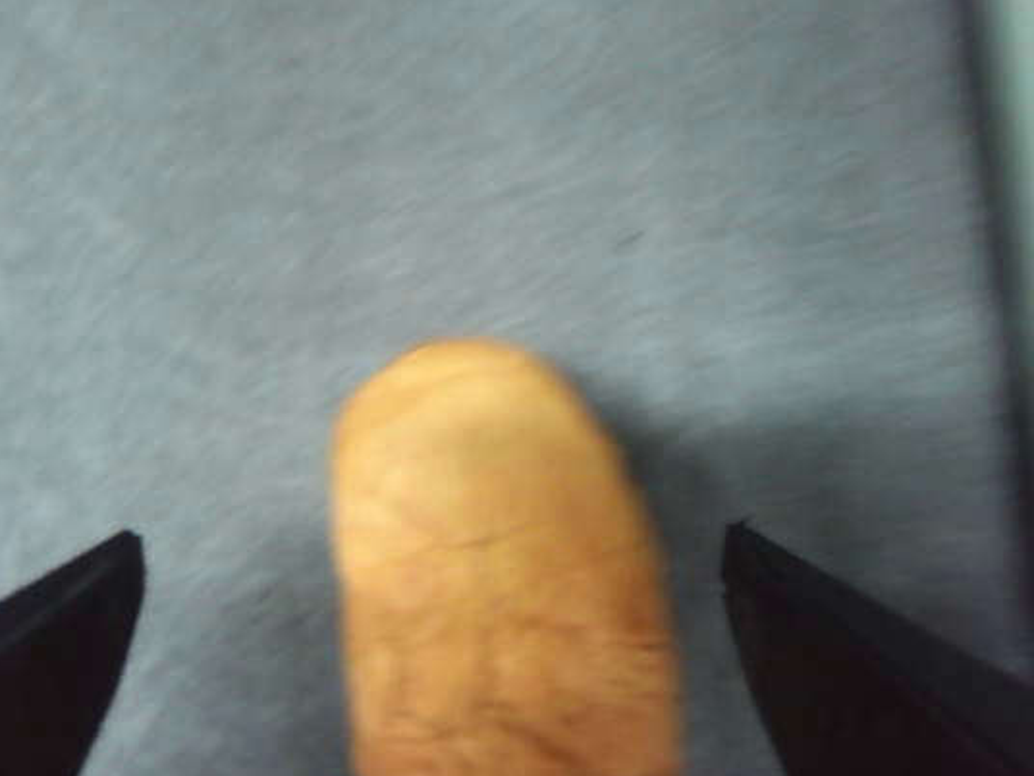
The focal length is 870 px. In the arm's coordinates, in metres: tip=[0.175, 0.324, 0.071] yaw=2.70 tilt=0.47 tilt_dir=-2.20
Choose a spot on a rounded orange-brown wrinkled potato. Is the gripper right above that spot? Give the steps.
Rounded orange-brown wrinkled potato: pixel (508, 641)
Where the gripper would land: (436, 554)
Offset right in the image ~ 0.010 m
Offset up in the image ~ -0.013 m
Image right, in the arm's axes = (cos(yaw), sin(yaw)) = (cos(2.70), sin(2.70)) = (-0.904, 0.427)
Image up, in the arm's axes = (-sin(yaw), cos(yaw)) = (-0.427, -0.904)
Move = offset right * image right + offset up * image up = 0.010 * (-0.904, 0.427) + (-0.013) * (-0.427, -0.904) = (-0.003, 0.016) m
New position = tip + move = (0.175, 0.324) + (-0.003, 0.016) = (0.172, 0.340) m
Length of the move = sqrt((-0.003)**2 + 0.016**2) = 0.016 m
Lined up (within 0.02 m)? 0.016 < 0.02, so yes
